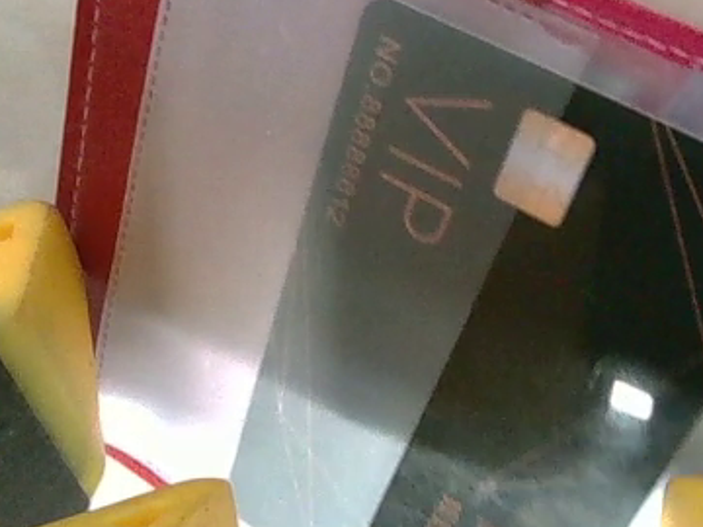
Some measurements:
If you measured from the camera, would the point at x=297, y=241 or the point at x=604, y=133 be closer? point at x=604, y=133
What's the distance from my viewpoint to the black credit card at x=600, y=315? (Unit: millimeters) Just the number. 85
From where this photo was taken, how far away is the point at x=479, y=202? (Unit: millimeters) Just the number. 88
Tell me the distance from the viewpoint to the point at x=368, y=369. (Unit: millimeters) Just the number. 104
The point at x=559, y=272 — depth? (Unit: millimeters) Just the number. 86
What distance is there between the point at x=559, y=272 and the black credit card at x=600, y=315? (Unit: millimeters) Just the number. 7
